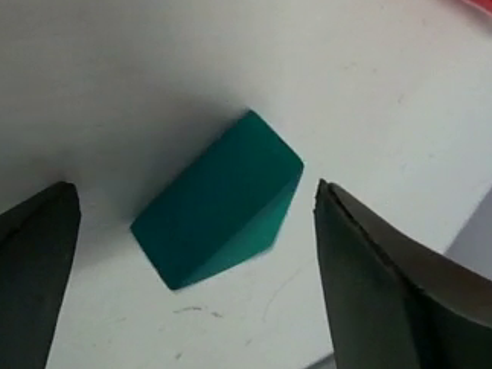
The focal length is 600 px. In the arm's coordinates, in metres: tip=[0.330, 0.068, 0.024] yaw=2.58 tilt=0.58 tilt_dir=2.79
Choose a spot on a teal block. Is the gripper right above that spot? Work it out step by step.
Teal block: at (220, 214)
Where the gripper would land: (160, 153)
Offset right in the image ≈ 0.010 m
Offset up in the image ≈ -0.015 m
Image right, in the arm's axes = (cos(yaw), sin(yaw)) = (cos(2.58), sin(2.58)) = (-0.846, 0.533)
Image up, in the arm's axes = (-sin(yaw), cos(yaw)) = (-0.533, -0.846)
Move = offset right · image right + offset up · image up = 0.010 · (-0.846, 0.533) + (-0.015) · (-0.533, -0.846) = (0.000, 0.018) m
New position = tip + move = (0.330, 0.068) + (0.000, 0.018) = (0.330, 0.086) m
Length of the move = √(0.000² + 0.018²) = 0.018 m
Lined up (within 0.02 m)? 0.018 < 0.02, so yes
